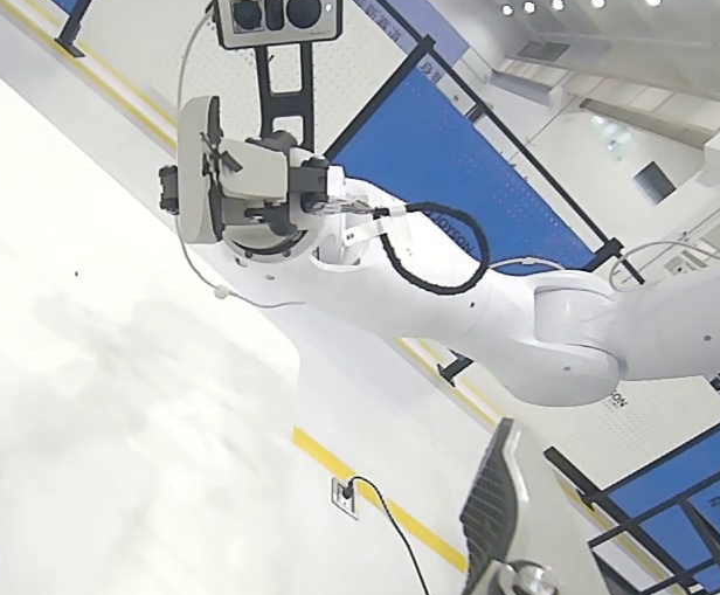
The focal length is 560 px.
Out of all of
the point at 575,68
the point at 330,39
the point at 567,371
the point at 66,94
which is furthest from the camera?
the point at 575,68

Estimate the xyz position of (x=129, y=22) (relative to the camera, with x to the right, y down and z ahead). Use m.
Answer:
(-1.241, -1.505, 3.079)

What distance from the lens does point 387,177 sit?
3.456 metres

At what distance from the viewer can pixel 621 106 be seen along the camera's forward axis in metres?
6.281

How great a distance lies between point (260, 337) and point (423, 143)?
2.872 m

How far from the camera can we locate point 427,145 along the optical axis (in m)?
3.396

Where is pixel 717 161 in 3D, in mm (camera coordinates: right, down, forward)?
(2953, -1101, 5575)

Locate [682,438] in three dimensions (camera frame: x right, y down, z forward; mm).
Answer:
(2265, 1017, 4375)

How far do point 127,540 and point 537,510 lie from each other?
297 millimetres

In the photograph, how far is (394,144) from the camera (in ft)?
11.091

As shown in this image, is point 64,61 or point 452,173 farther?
point 452,173

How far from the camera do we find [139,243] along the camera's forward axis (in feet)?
1.996

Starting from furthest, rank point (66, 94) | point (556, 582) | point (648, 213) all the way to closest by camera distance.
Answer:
point (648, 213) > point (66, 94) > point (556, 582)

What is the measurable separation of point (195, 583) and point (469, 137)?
10.802 feet

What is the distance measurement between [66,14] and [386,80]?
5.863 ft

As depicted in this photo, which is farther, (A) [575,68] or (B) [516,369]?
(A) [575,68]

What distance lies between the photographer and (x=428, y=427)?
10.918 ft

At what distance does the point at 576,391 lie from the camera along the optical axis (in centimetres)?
55.0

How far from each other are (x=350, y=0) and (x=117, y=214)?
2.841 m

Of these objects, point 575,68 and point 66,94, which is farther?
point 575,68

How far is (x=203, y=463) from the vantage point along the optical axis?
1.411 feet

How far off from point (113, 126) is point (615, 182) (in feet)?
15.812

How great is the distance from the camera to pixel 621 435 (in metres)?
4.370
